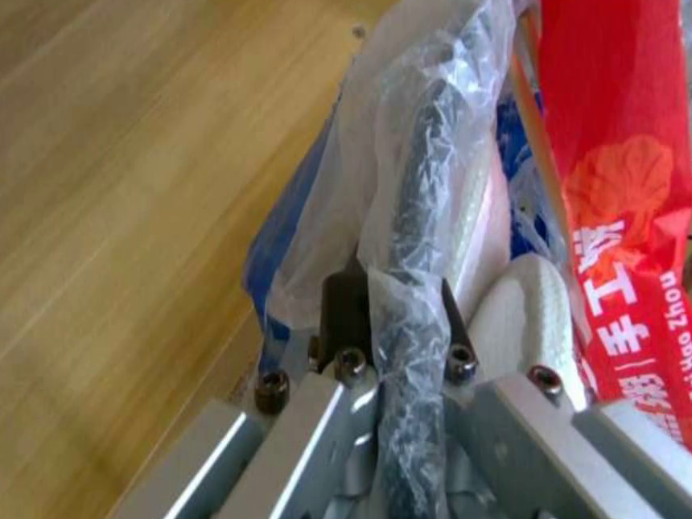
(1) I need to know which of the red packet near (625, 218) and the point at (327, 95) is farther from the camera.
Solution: the point at (327, 95)
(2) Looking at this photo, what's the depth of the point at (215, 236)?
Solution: about 32.5 cm
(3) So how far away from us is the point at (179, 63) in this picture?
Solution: about 38.2 cm
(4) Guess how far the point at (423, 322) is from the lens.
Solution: about 10.1 cm
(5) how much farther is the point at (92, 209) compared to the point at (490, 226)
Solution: about 16.5 cm
